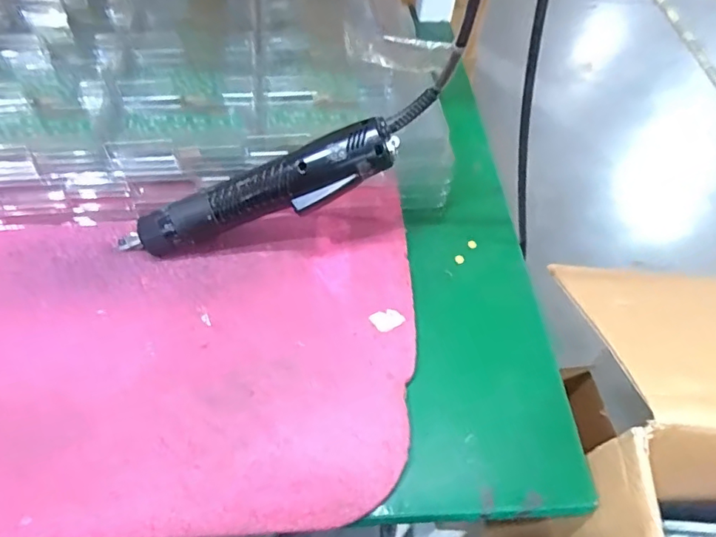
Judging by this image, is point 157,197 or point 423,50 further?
point 157,197

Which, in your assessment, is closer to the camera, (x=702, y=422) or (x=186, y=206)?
(x=702, y=422)

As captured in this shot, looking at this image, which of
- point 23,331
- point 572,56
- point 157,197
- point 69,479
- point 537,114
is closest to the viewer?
point 69,479

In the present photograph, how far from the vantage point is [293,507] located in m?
0.316

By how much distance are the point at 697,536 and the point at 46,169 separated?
0.571m

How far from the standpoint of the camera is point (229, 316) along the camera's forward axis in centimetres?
38.6

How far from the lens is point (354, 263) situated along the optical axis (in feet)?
1.392

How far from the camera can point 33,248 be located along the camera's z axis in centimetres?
40.8

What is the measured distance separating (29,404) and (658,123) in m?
2.263

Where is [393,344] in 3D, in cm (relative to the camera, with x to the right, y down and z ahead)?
(2.5, 5.4, 38.0)

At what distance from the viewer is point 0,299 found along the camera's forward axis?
38.3 cm

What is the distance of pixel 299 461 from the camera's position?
1.095ft

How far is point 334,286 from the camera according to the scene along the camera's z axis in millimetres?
410

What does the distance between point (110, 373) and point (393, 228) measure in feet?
0.786

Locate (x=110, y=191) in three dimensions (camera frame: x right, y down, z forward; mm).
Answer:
(-192, -60, 413)

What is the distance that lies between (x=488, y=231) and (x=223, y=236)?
22.3 centimetres

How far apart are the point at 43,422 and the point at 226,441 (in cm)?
11.8

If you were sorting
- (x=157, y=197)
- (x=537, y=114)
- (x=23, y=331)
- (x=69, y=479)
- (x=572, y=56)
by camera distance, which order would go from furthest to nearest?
1. (x=572, y=56)
2. (x=537, y=114)
3. (x=157, y=197)
4. (x=23, y=331)
5. (x=69, y=479)

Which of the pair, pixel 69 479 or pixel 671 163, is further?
pixel 671 163

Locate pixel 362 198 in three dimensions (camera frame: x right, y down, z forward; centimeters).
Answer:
(0.4, -6.0, 45.9)

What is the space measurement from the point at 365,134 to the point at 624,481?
273mm

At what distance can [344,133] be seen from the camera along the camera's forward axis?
375 mm

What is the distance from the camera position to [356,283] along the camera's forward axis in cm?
41.2
